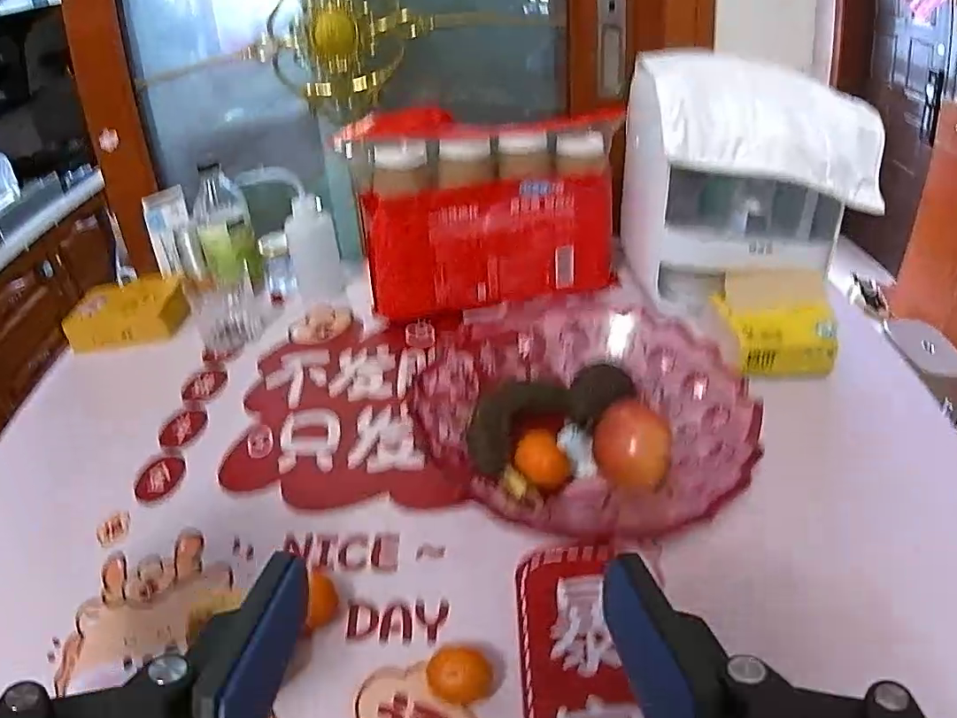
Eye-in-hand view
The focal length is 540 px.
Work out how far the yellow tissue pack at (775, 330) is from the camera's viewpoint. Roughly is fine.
468 millimetres or so.
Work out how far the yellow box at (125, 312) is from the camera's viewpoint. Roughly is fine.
597 millimetres or so.
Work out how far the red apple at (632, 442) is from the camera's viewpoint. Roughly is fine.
371 millimetres or so.
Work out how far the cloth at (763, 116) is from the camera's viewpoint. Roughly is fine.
406 millimetres or so.
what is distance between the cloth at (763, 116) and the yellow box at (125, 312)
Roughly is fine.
I get 768 millimetres.
